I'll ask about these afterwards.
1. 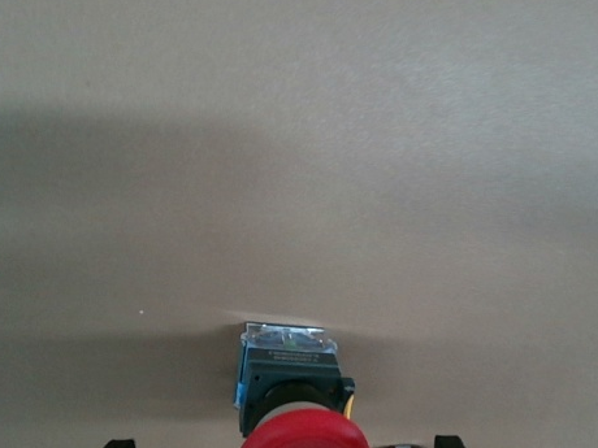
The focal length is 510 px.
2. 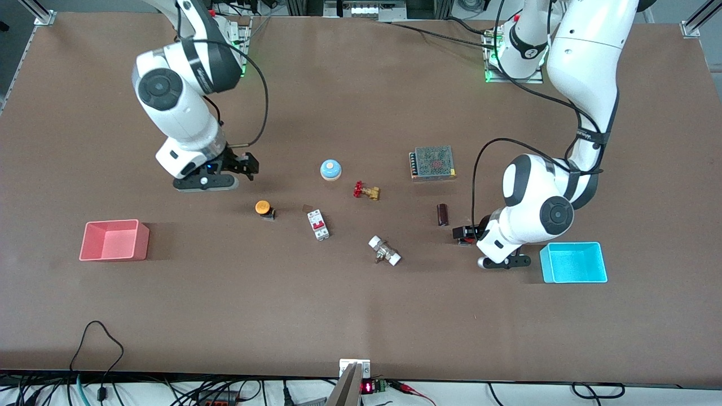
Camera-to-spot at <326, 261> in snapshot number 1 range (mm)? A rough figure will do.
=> 201 mm.
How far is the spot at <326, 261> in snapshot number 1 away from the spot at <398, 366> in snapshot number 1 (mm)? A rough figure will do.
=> 59 mm.
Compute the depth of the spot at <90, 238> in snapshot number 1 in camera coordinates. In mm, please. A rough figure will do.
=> 188 mm.
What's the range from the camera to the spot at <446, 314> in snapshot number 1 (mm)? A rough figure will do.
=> 212 mm.
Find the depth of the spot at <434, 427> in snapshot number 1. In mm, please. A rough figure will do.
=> 223 mm.
